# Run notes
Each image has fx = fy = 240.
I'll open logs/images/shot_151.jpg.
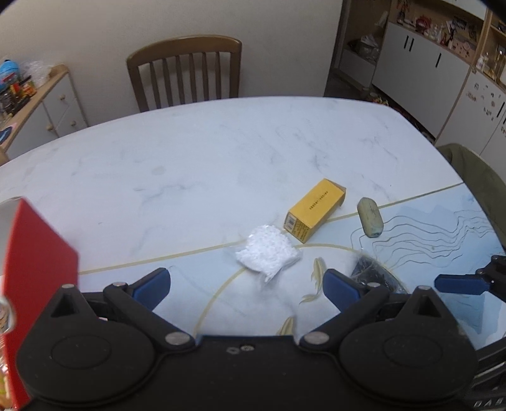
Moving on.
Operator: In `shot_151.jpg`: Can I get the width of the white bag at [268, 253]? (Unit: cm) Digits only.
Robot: 4.4
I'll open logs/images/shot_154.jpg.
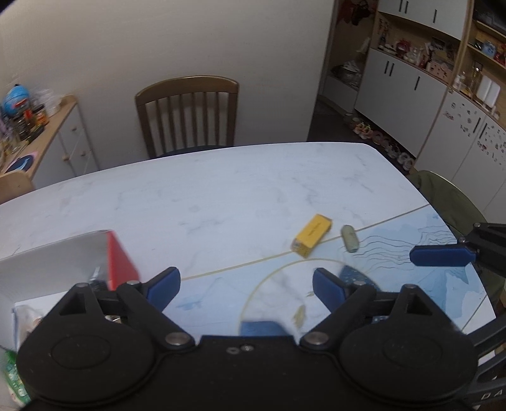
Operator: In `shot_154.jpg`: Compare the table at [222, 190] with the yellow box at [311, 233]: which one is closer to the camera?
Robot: yellow box
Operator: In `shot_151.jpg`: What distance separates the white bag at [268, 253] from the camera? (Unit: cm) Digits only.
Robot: 21.6
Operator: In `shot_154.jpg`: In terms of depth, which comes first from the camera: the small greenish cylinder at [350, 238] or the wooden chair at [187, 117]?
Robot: small greenish cylinder
